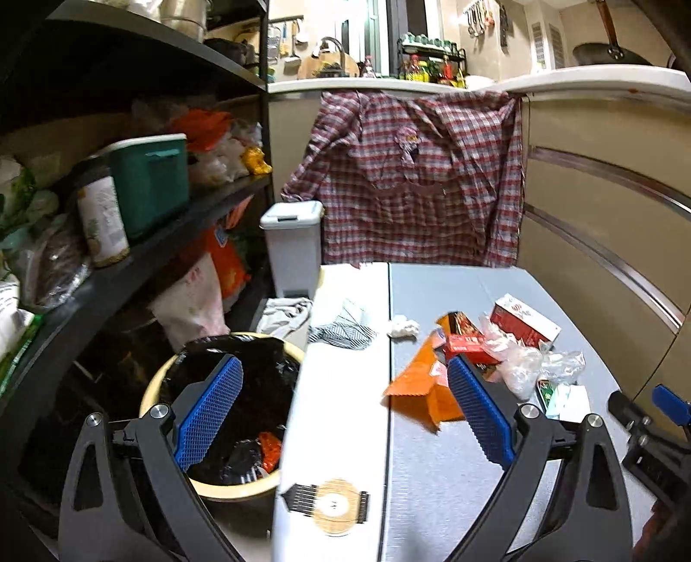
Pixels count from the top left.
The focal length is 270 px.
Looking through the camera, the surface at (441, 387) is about 259 millimeters away.
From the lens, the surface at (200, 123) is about 502 millimeters away.
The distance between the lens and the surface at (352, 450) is 231 millimeters.
